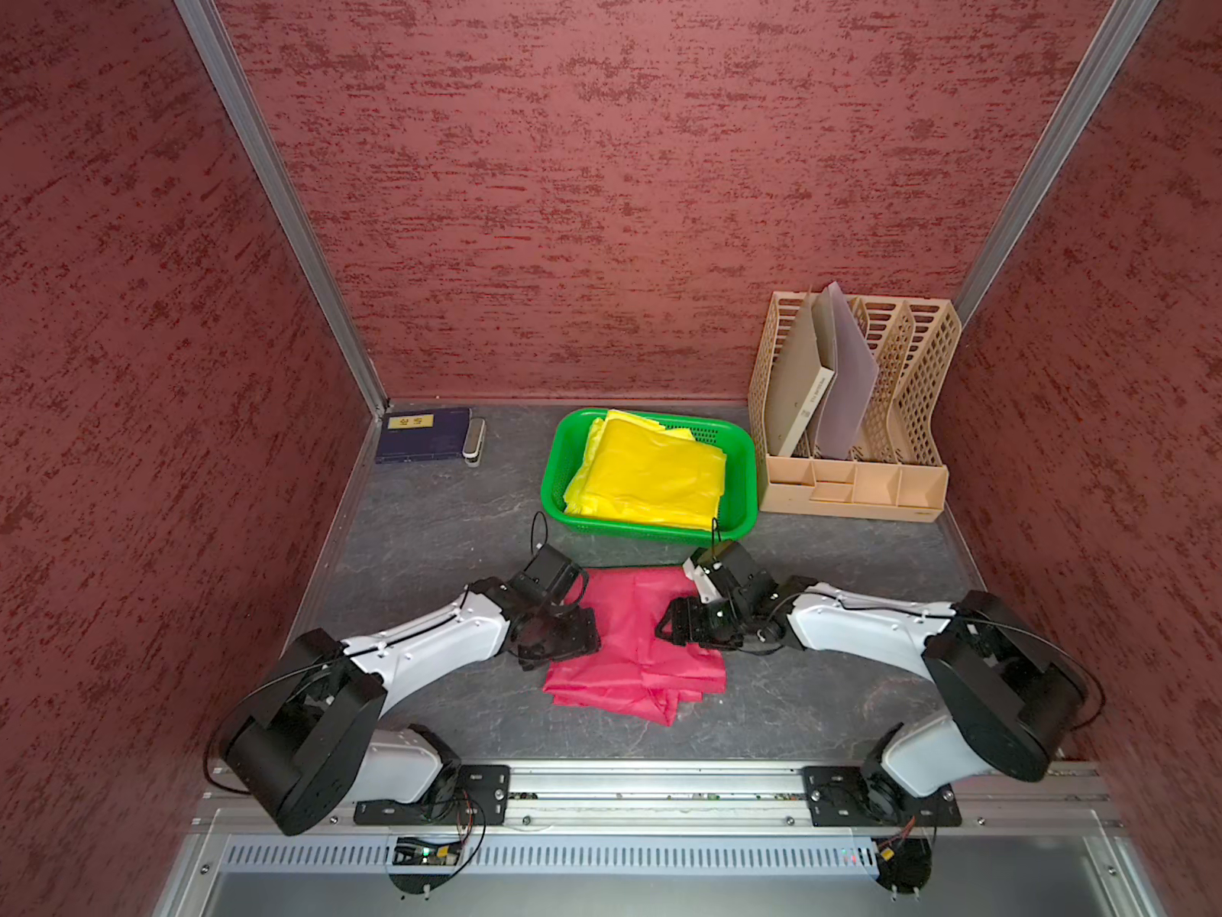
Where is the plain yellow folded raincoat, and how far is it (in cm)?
(635, 468), 102.0 cm
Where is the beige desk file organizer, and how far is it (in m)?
(898, 471), 1.010 m
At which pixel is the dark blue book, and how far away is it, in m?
(425, 434), 1.153 m
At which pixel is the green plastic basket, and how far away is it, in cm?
(723, 430), 106.5 cm
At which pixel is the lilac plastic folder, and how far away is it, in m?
(855, 376), 0.950 m
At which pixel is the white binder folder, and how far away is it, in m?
(792, 406), 0.967 m
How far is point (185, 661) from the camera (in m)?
0.717
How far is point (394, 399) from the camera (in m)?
1.256
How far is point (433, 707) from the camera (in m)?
0.830
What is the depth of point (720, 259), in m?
0.990
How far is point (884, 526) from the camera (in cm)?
103.9
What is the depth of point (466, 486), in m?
1.088
